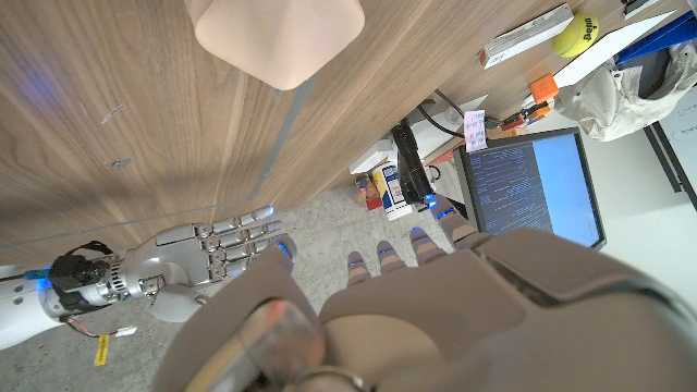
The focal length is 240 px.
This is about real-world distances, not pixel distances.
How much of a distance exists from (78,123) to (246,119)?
0.538 feet

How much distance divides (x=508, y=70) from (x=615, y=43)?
393mm

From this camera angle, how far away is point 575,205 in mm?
738

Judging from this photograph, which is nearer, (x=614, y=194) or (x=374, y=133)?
(x=374, y=133)

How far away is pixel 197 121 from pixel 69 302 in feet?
0.928

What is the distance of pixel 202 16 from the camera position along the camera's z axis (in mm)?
148

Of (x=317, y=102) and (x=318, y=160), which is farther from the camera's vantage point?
(x=318, y=160)

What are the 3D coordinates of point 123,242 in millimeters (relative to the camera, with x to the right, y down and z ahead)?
(-584, 81, 624)

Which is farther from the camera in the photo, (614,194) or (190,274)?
(614,194)

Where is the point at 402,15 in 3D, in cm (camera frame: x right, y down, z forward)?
(5.8, -19.5, 26.6)

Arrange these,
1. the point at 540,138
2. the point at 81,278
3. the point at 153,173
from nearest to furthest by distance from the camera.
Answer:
the point at 81,278 → the point at 153,173 → the point at 540,138

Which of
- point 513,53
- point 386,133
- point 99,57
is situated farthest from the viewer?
point 386,133

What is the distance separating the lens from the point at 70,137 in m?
0.260

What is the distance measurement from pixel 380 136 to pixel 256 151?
293mm

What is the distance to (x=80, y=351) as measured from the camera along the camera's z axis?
582 mm

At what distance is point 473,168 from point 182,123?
1.721 ft

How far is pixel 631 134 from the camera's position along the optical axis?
1457 mm

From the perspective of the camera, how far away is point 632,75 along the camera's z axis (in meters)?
0.954

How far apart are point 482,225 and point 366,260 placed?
0.654m

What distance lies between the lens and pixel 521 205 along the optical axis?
59.2 cm

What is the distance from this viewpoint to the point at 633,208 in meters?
1.502

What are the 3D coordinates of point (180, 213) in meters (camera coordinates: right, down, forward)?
(-0.410, 0.013, 0.584)

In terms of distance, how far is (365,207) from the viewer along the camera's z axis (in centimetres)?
119.3
